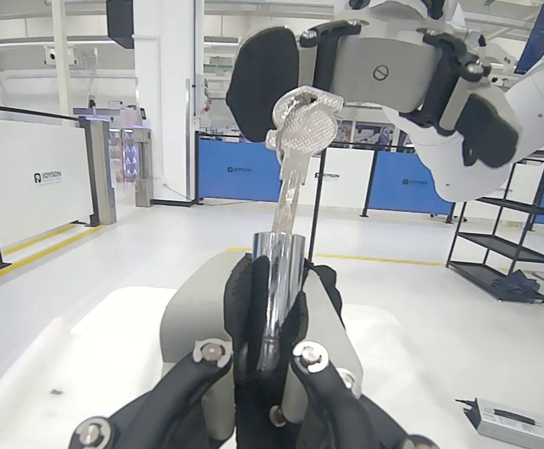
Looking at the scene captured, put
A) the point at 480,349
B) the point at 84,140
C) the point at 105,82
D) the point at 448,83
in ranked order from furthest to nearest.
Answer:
the point at 105,82 → the point at 84,140 → the point at 480,349 → the point at 448,83

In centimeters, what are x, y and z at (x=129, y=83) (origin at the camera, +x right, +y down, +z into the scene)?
(-230.7, -229.6, 537.6)

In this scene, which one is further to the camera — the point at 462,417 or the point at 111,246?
the point at 111,246

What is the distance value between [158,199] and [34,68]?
2894mm

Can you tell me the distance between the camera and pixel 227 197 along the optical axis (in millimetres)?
5564

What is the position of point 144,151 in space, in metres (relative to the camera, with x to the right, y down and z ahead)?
(-1.915, -1.097, 4.863)

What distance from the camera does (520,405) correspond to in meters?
1.328

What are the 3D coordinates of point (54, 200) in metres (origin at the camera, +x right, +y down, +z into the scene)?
(-2.115, -0.251, 2.992)

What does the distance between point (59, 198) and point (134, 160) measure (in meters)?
1.869

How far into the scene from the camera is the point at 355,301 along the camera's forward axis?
2270 mm

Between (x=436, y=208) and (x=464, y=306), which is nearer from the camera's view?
(x=464, y=306)

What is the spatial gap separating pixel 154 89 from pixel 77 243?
2.855 meters

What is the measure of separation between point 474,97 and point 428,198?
5.622 m

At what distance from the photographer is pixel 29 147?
2607 millimetres

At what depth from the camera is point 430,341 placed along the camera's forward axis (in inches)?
71.39

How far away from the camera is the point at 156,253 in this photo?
2.862 m

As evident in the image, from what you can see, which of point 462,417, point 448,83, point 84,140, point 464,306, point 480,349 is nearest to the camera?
point 448,83

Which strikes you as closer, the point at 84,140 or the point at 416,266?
the point at 416,266

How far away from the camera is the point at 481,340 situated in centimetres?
186.4

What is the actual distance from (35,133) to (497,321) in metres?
3.842

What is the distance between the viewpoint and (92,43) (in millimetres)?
5267

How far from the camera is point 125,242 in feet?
10.241

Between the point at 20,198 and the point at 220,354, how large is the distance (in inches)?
127.63
